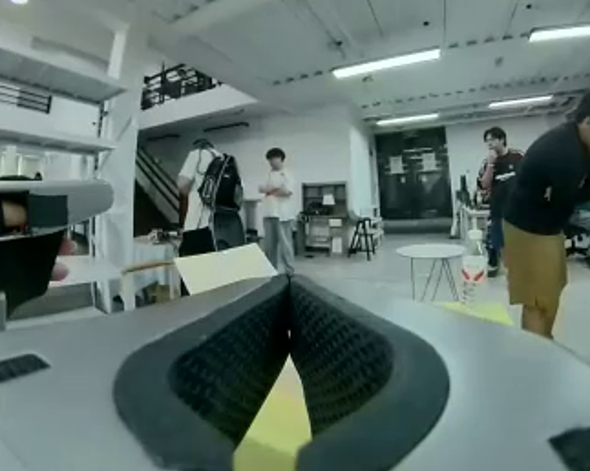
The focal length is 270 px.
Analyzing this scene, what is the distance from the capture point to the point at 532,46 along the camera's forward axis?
2.325 m

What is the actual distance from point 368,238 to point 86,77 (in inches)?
167.52

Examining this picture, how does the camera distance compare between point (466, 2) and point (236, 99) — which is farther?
point (236, 99)

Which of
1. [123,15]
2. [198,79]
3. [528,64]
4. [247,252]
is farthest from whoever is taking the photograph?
[198,79]

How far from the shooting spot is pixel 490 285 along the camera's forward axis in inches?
105.56

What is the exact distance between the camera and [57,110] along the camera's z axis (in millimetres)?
4968

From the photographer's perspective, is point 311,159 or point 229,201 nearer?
point 229,201

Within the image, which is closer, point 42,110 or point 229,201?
point 229,201

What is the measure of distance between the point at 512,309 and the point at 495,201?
1.032 m

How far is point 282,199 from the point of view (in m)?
3.428

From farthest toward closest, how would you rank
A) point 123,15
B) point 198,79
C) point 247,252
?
1. point 198,79
2. point 123,15
3. point 247,252

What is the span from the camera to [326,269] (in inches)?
158.83

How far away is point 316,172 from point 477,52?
3232 mm

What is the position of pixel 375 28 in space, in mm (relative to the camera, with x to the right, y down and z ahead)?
(888, -2135, 2277)

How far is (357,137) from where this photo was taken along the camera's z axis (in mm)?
4880

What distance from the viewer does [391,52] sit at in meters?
2.773

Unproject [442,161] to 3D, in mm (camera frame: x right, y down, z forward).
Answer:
(3112, -1389, 5205)

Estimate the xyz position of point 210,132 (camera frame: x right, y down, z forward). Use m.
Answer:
(-1.873, -2.180, 5.569)

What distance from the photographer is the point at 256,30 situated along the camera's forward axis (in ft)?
7.602

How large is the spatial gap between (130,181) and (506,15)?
3915 mm

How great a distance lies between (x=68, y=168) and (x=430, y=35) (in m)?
6.491

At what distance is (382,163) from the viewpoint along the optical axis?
5.666 metres

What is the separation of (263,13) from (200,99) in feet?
9.592
